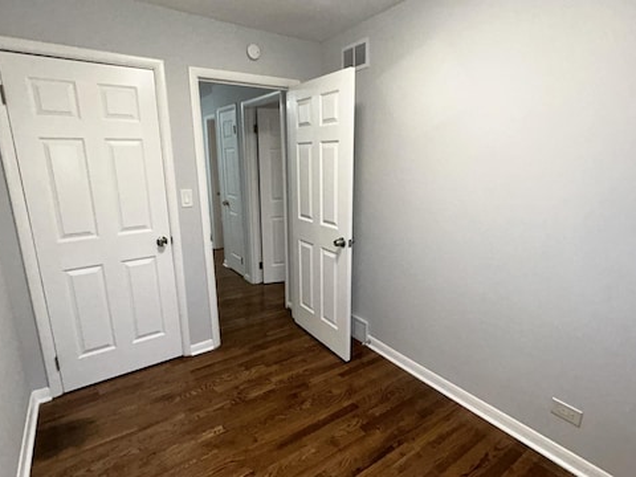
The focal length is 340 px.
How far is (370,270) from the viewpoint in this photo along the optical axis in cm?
265

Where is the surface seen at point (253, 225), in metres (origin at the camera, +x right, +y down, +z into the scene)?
(-0.73, -0.14, 3.86)

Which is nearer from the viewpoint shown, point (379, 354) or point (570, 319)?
point (570, 319)

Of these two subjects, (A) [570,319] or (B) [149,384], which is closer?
(A) [570,319]

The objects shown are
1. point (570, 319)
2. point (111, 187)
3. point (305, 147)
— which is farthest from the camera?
point (305, 147)

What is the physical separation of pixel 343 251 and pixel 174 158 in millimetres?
1297

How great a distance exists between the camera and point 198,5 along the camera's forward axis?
2.07 m

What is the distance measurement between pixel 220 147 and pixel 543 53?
3.60 metres

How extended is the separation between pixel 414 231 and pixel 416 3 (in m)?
1.34

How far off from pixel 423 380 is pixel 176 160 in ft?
7.25

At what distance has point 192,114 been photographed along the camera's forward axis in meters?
2.27

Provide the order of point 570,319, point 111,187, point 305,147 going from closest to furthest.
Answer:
1. point 570,319
2. point 111,187
3. point 305,147

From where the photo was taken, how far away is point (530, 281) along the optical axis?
1.73 meters

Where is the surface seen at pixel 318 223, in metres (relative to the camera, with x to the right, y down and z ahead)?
(0.00, -0.11, 2.57)

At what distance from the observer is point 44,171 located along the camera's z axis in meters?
1.89

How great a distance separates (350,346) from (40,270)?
2.07m

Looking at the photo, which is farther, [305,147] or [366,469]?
[305,147]

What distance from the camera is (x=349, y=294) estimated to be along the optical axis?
2.39m

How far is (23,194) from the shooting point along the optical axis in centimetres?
185

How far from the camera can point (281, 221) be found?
154 inches

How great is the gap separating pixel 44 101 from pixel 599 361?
9.94ft

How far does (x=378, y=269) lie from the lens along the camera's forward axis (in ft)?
8.46

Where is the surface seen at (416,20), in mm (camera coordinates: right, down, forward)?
(574, -1275, 2025)
